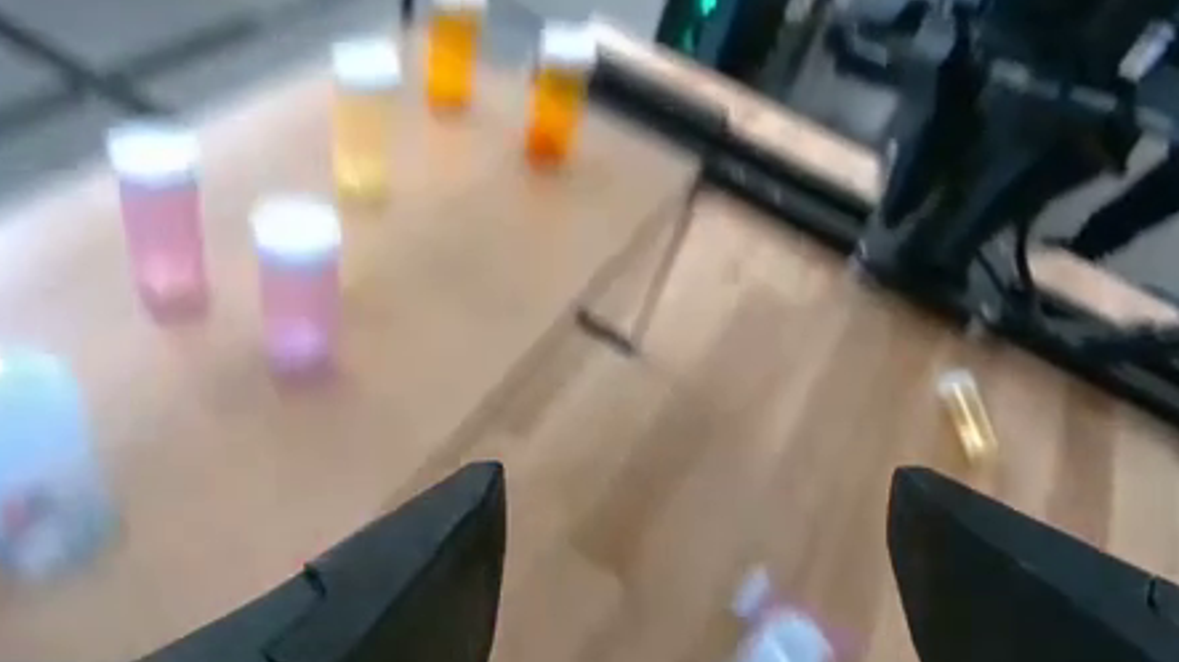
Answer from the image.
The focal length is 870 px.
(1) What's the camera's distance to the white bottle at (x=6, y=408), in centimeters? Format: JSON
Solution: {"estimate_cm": 20.5}
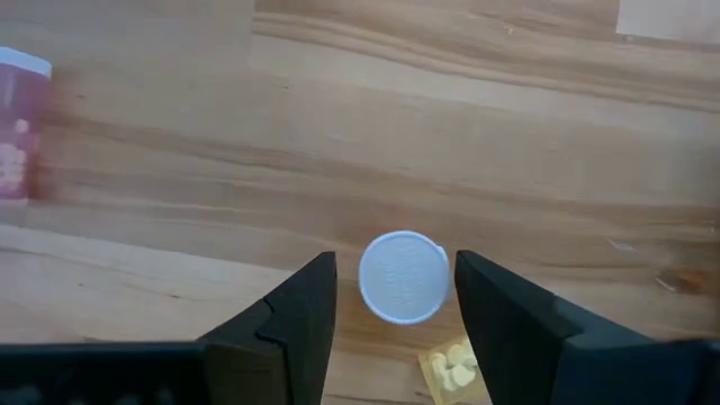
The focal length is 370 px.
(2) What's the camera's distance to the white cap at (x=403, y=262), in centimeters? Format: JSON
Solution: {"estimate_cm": 11.1}
